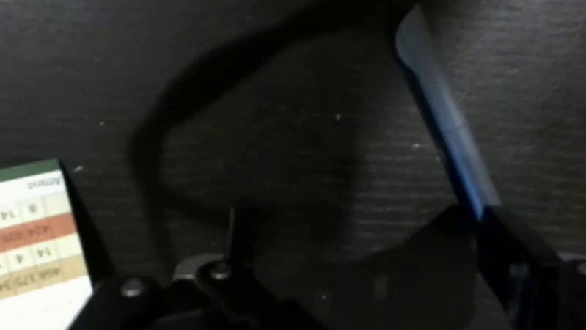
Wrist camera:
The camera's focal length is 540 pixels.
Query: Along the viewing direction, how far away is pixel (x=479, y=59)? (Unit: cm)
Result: It's 16.4 centimetres away.
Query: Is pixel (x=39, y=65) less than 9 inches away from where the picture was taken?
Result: yes
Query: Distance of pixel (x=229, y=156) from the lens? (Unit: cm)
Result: I'd say 16.2 centimetres.
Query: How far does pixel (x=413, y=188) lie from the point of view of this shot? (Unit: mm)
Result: 172 millimetres from the camera.
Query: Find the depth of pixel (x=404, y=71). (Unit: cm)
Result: 16.2 centimetres.
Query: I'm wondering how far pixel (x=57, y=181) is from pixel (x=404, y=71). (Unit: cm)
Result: approx 10.7 centimetres
